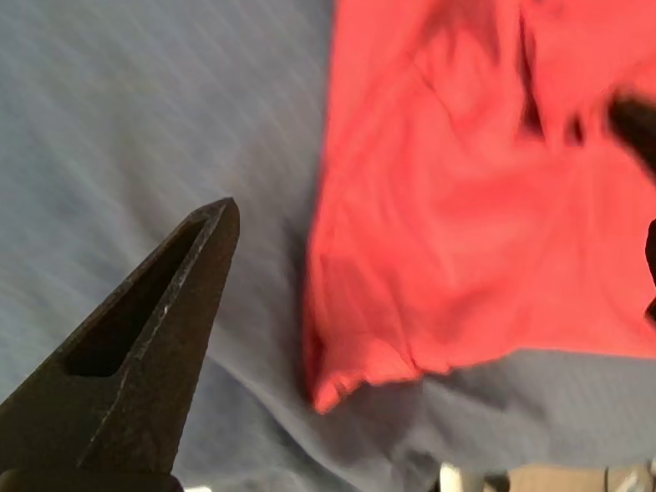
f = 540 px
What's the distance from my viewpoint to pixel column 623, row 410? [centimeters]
31.2 centimeters from the camera.
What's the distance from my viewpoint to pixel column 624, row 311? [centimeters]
The camera is 26.2 centimeters from pixel column 624, row 311.
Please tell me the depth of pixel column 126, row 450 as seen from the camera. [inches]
Depth: 3.1 inches.
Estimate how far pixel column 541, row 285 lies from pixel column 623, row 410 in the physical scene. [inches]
Just about 5.5 inches.
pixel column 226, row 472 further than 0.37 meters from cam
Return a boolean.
false
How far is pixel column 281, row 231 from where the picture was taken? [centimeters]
Somewhere near 20.3 centimeters.
